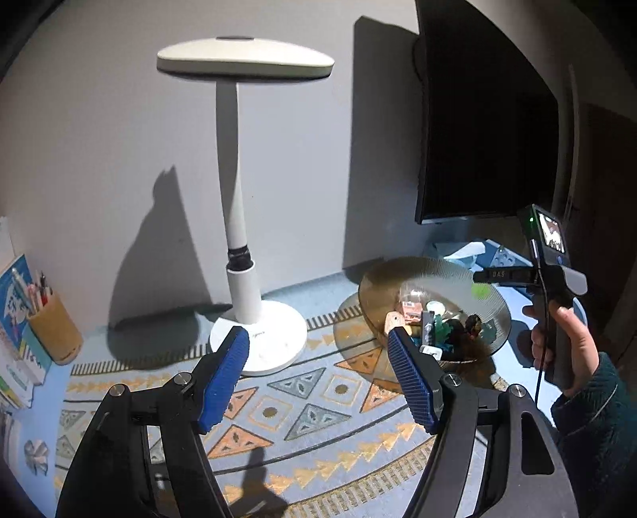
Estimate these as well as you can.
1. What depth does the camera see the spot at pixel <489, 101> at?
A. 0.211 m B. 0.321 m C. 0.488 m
B
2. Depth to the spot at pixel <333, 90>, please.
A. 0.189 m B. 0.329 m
B
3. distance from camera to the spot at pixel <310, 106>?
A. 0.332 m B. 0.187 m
A
